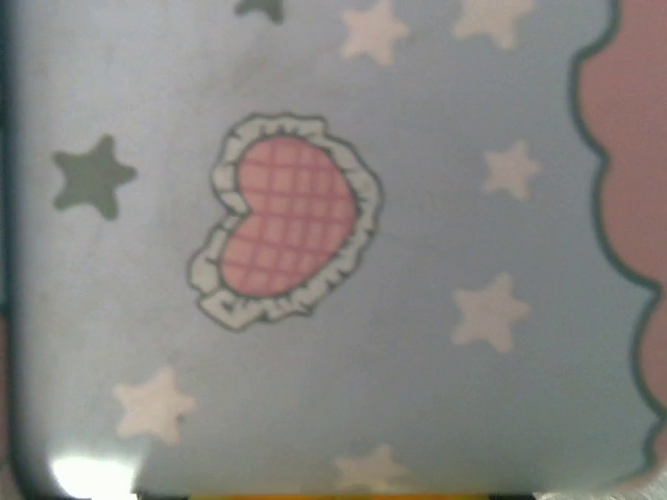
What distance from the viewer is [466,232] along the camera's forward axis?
0.048 metres

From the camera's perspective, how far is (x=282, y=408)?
4.9 centimetres

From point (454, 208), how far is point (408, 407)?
0.025 metres

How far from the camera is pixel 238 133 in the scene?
0.047 meters

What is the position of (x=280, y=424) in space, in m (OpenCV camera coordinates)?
(-0.007, 0.022, 0.050)

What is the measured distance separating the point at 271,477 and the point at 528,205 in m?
0.045

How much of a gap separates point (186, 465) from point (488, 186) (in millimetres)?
51

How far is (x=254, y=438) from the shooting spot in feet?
0.166

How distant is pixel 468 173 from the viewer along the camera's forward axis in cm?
4.7

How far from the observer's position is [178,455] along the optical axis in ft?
0.167

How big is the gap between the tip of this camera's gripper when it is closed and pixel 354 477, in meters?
0.045

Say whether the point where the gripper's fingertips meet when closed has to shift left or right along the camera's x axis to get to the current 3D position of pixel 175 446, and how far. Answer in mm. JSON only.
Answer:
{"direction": "left", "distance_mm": 21}

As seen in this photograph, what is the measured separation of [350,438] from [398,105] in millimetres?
40

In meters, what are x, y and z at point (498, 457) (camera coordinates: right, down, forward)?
(0.020, 0.026, 0.050)

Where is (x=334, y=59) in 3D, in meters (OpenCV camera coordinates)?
(0.000, -0.021, 0.046)

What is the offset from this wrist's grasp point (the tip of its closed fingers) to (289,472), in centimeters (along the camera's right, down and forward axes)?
(-0.6, -0.7, -4.4)

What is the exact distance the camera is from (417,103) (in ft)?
0.153

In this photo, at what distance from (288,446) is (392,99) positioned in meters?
0.044

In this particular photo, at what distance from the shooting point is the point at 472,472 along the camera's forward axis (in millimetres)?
50

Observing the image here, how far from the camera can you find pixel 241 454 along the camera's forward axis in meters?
0.051
